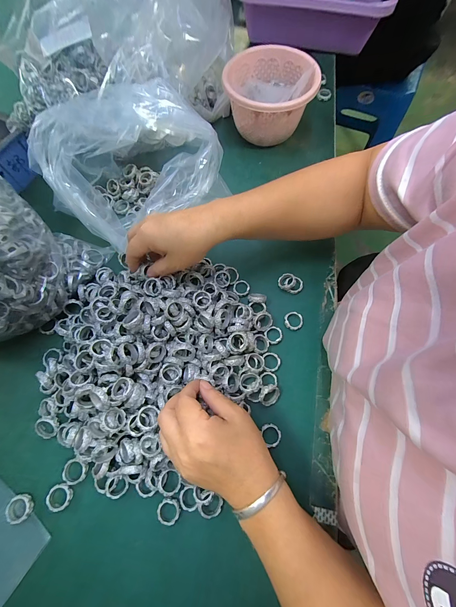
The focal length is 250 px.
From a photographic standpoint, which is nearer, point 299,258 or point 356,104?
point 299,258

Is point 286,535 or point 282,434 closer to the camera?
point 286,535

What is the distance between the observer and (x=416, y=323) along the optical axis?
0.595 ft

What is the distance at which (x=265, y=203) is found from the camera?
0.874 ft

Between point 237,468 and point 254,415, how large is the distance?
0.097 meters

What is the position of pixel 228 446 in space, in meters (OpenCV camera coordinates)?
(0.000, 0.120, 0.209)

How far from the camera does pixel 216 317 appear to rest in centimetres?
30.5

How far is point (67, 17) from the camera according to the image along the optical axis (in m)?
0.334

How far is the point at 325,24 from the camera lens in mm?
486

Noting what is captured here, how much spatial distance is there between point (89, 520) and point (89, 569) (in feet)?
0.137

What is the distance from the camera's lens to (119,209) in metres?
0.412

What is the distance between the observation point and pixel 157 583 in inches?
9.86

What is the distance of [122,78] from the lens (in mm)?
351

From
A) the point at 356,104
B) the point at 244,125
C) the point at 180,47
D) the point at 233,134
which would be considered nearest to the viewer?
the point at 180,47

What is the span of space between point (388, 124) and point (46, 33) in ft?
3.478

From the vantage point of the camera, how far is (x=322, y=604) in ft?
0.581

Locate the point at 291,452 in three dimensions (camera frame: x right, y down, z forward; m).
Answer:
(0.072, 0.170, 0.284)

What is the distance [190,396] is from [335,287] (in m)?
0.250

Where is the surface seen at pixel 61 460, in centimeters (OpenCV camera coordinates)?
(-19.1, 18.1, 28.6)

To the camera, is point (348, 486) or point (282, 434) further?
point (282, 434)

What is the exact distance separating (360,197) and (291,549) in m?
0.323

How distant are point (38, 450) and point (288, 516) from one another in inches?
11.11

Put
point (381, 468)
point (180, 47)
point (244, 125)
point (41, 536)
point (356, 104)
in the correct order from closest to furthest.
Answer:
point (381, 468) → point (41, 536) → point (180, 47) → point (244, 125) → point (356, 104)
